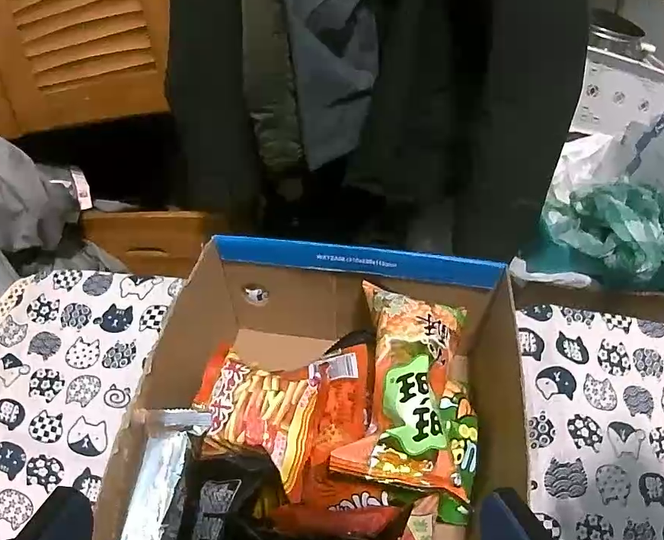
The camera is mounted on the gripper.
> How far is the silver pack near 149,528 from where the picture was taken (inches)? Tell me briefly.
Looks like 7.9 in.
> Can you tell if the orange-and-green bag near 416,406 is more than 4 in away from the camera?
Yes
> How much distance separates the camera from point 458,528 (inches)? Answer in a sentence.
I'd estimate 11.3 in.
> Estimate the depth separation of point 247,211 relative to point 499,101. Answer in inches. Tell me briefly.
Something like 15.0 in.
> What depth would a depth sensor at the camera report for point 483,469 (inches)? Tell me briefly.
11.4 in, roughly.
> Any idea how far point 499,101 is from the silver pack near 149,528 (inches)? Tell me briefly.
Straight line: 19.6 in.
> Depth estimate for point 164,508, please. Answer in inches. Tell me briefly.
Around 8.2 in.
> Point 541,496 or point 57,156: which one is farther away from the camera? Tell me briefly.
Point 57,156, I'd say.
